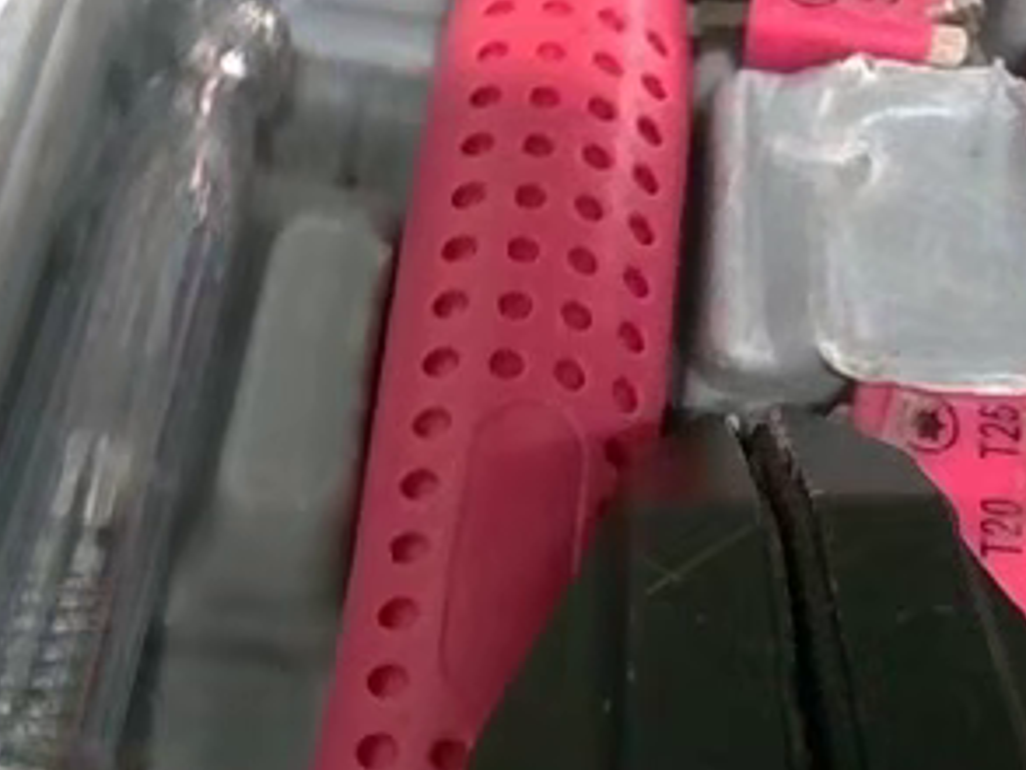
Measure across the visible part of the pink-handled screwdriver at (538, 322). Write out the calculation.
Real size ≈ 2.0 cm
Edge pixels: (394, 294), (666, 347)
Size in pixels = √((666 - 394)² + (347 - 294)²) = 277 px
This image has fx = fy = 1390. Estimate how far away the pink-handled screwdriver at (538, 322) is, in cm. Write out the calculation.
Depth = focal length · real size / size in pixels = 1390 · 2.0 / 277 = 10.0 cm
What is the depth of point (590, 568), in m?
0.076
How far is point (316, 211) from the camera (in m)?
0.112
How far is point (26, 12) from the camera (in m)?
0.104
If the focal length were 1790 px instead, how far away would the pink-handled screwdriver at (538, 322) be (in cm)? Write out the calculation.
Depth = focal length · real size / size in pixels = 1790 · 2.0 / 277 = 12.9 cm
